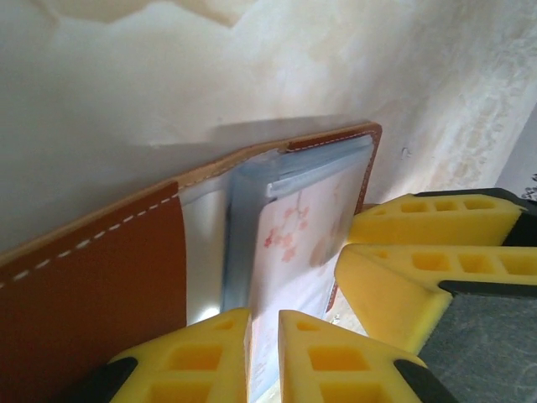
Operator: gap between jaw tips and the card holder located at <97, 287> in mm? Answer in a sentence.
Robot: Measured at the fingertips, my distance to the card holder located at <97, 287> is 49 mm.
